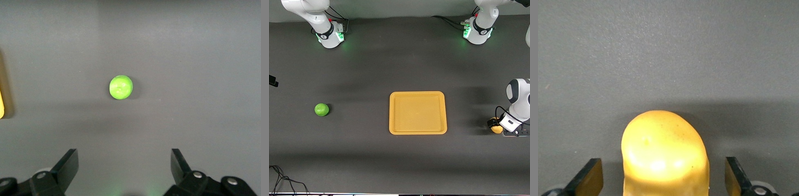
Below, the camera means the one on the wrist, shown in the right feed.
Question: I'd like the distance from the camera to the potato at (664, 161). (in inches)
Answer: About 5.5 inches

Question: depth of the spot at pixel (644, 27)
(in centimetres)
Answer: About 18.0 centimetres

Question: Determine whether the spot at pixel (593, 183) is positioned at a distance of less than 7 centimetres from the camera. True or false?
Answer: False

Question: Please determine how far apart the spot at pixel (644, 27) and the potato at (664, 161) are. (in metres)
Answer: About 0.110 metres

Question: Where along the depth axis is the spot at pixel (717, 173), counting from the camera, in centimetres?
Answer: About 18.7 centimetres

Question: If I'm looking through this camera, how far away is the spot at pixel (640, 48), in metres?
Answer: About 0.182 metres

